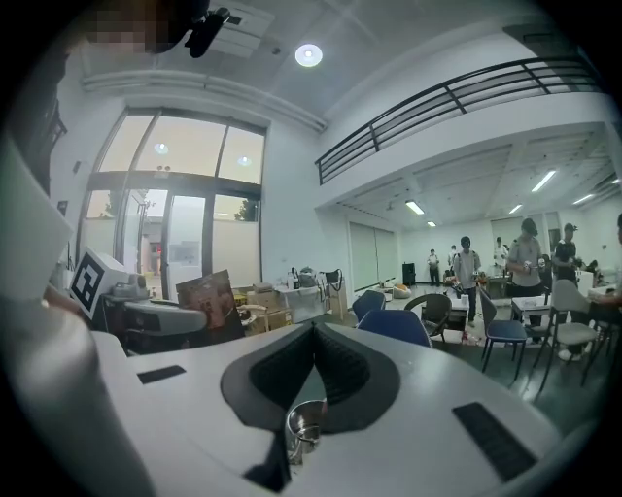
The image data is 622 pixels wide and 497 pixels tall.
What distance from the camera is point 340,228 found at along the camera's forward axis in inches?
171.67

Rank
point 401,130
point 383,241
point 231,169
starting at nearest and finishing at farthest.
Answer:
point 401,130 < point 231,169 < point 383,241

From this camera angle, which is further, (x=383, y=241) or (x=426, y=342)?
(x=383, y=241)

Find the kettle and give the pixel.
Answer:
(304, 427)

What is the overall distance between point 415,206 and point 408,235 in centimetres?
478.2

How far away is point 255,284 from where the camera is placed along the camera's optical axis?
2.63m

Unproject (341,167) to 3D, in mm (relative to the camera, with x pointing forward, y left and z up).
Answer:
(3265, -698, 1965)

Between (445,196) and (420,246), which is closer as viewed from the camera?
(445,196)

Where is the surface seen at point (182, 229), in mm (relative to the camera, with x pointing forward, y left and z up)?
(2269, 2500, 365)

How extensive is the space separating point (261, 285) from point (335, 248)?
2.35 m

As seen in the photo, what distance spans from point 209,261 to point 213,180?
1.71 metres

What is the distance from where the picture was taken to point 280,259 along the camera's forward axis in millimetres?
3191

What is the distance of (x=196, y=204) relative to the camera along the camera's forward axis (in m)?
2.45

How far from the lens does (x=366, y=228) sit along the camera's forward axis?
565.5 centimetres

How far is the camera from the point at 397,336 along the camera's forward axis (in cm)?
71.5

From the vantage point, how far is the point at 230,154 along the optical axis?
2890 millimetres

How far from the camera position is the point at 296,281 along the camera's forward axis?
8.207 ft

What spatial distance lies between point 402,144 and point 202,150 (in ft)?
13.32
